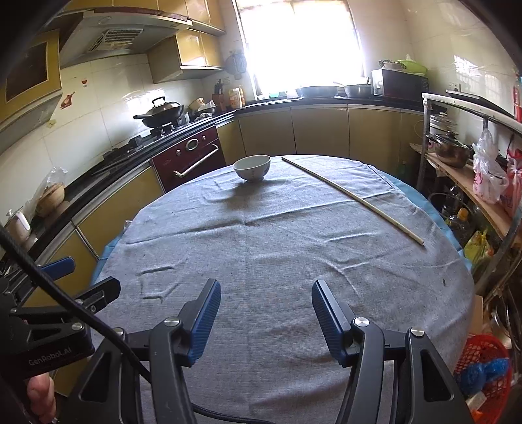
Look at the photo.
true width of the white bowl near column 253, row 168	3.9in
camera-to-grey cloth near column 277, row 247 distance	14.0in
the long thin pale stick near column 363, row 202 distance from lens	16.0in
